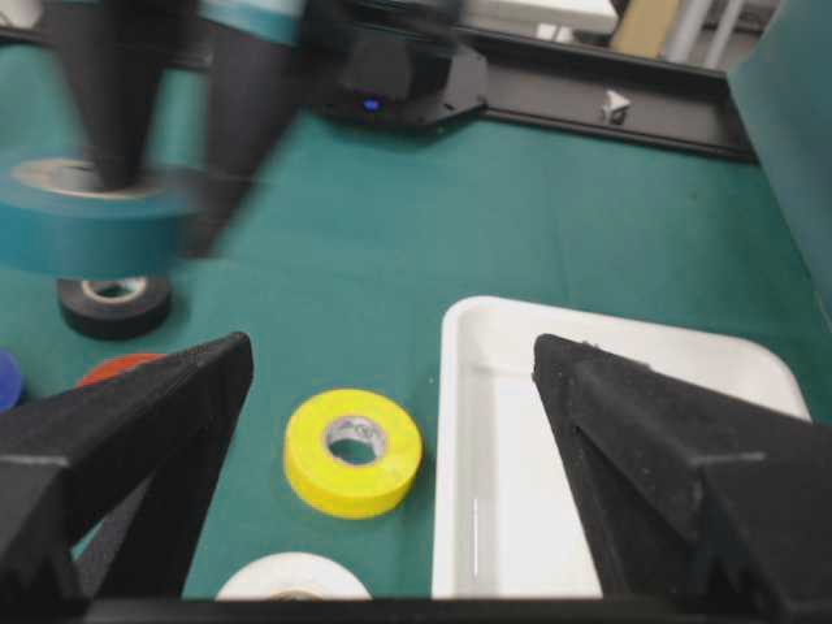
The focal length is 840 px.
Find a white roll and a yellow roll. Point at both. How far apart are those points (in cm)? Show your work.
White roll: at (293, 577), depth: about 38.2 cm
Yellow roll: at (352, 450), depth: about 46.2 cm
Difference in the image plane: about 5.0 cm
Depth difference = 46.2 - 38.2 = 8.0 cm
Distance = sqrt(difference in the image plane^2 + depth difference^2) = sqrt(5.0^2 + 8.0^2) = 9.4 cm
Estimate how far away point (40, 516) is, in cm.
8.2
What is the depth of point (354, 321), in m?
0.538
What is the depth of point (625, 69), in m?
0.870
